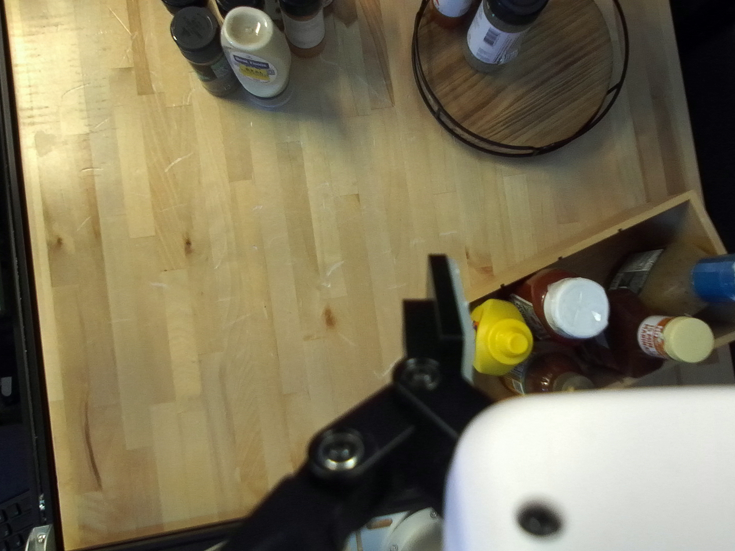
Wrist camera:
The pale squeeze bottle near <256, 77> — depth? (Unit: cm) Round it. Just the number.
53
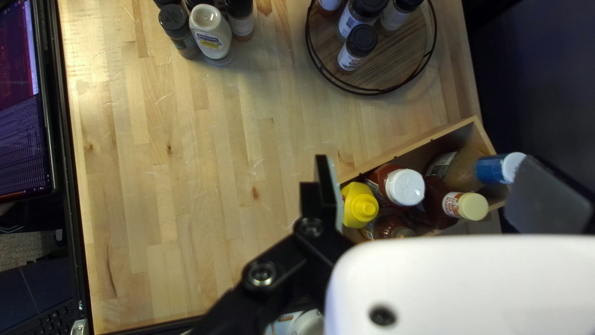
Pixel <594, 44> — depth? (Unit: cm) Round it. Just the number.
58
